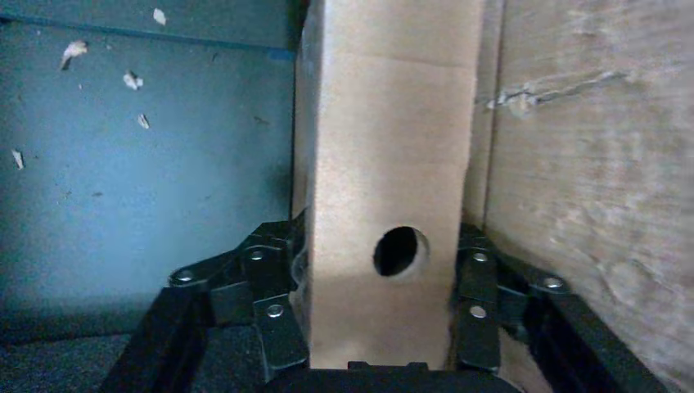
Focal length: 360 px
Distance of the cardboard box at 385,164 from the lens?
Options: 22.7 centimetres | 32.5 centimetres | 11.1 centimetres | 15.9 centimetres
Answer: 11.1 centimetres
Distance of the surface at 52,284 from the lens?
Options: 23.1 centimetres | 34.6 centimetres | 51.8 centimetres | 15.4 centimetres
Answer: 23.1 centimetres
Distance of the surface at 412,320 from the lens?
Options: 40.3 centimetres | 12.1 centimetres | 73.5 centimetres | 22.1 centimetres
Answer: 12.1 centimetres
Distance of the surface at 29,240 from the lens?
Options: 22.3 centimetres | 45.8 centimetres
Answer: 22.3 centimetres
Distance of the surface at 470,359 from the lens?
Options: 1.7 centimetres | 3.6 centimetres | 8.0 centimetres
Answer: 8.0 centimetres
Distance of the surface at 272,56 from the lens?
Options: 12.4 centimetres | 23.9 centimetres
Answer: 23.9 centimetres
